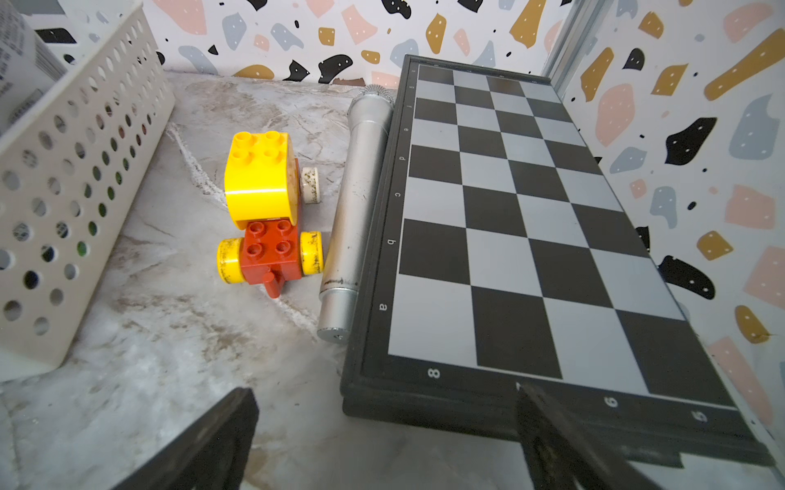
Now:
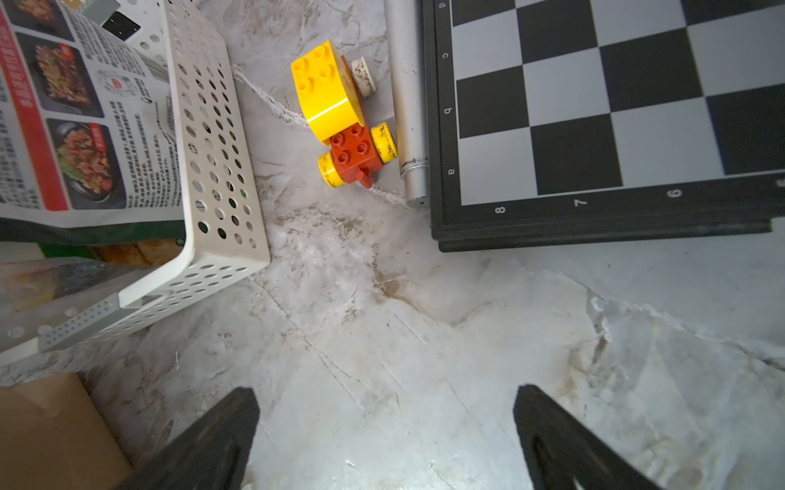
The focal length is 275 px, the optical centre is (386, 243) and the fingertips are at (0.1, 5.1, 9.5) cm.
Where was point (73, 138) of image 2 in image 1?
out of view
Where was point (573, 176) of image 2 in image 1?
[512, 353]
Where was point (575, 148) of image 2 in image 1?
[513, 322]
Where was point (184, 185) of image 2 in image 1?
out of view
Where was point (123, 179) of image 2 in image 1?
out of view
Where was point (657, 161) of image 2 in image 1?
[590, 360]
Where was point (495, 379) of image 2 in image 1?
out of view
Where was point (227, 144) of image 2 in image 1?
[102, 182]
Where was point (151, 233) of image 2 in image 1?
out of view
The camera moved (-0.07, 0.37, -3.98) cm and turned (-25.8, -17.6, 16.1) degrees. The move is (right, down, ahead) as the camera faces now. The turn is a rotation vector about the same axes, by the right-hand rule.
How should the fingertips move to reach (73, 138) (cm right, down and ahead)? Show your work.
In image 1: out of view, so can't triangulate
Depth by eye ≈ 14.4 cm
Right of the camera ≈ -16.5 cm
Down from the camera ≈ -5.1 cm
Offset = (right, down, depth) − fingertips = (-16.5, -5.1, 14.4) − (0.1, 5.1, 9.5) = (-16.6, -10.2, 4.9) cm
Between the fingers? no
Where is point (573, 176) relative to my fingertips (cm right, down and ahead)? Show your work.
In image 1: (512, 353)
Lens distortion: small
Without the rotation = (512, 353) rotated by (25.8, 17.6, -16.1) degrees = (639, 175)
Parallax in x = 639 − 573 = 66 px
Pixels from centre = 639 − 386 = 253 px
Depth = (focal length × move right − pixels from centre × move ahead) ÷ parallax = (275 × (-0.07) − 253 × (-3.98)) ÷ 66 = (-19.25 − (-1006.94)) ÷ 66 = 987.69 ÷ 66 = 15.0 cm
Right of the camera ≈ 10.2 cm
Down from the camera ≈ -3.4 cm
Offset = (right, down, depth) − fingertips = (10.2, -3.4, 15.0) − (0.1, 5.1, 9.5) = (10.1, -8.5, 5.5) cm
Between the fingers? no
